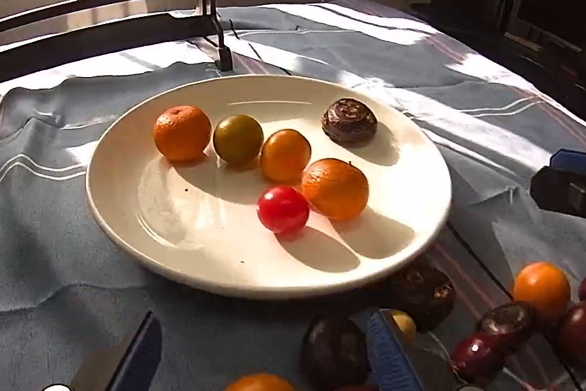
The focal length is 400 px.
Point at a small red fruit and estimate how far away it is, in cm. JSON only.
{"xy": [282, 208], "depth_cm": 23.8}
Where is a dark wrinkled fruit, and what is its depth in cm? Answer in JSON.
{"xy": [350, 121], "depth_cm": 31.7}
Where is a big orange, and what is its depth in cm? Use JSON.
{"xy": [334, 188], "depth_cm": 23.7}
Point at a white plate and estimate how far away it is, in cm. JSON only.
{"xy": [139, 208], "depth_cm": 26.3}
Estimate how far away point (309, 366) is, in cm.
17.2
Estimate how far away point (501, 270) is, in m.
0.238
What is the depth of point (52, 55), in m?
0.430
